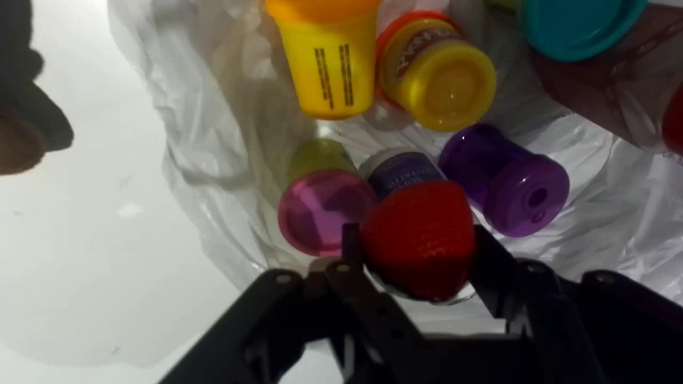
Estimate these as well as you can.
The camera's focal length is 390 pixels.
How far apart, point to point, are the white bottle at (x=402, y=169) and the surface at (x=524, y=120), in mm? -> 88 millimetres.
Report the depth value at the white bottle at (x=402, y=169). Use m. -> 0.205 metres.
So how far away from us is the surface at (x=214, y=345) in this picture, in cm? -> 9.0 centimetres.
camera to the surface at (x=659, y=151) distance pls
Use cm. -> 15.3 centimetres.
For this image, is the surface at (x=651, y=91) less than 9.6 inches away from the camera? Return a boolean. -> True
